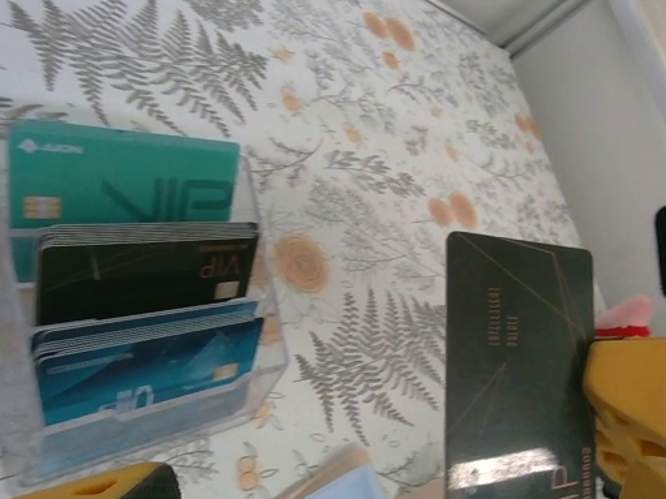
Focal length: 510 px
Input: Does the rack at (9,425) appear somewhere other than right of the photo's centre?
[A] no
[B] yes
Output: B
Input: A puck slides from the rack at (9,425) horizontally toward the left border of the image. Will it go over the image's central vertical line?
[A] no
[B] yes
Output: A
Input: Drag the black card at (518,412) horizontally toward the nearest side edge of the frame. Which of its sides is at the front, right or left?
[A] right
[B] left
Output: A
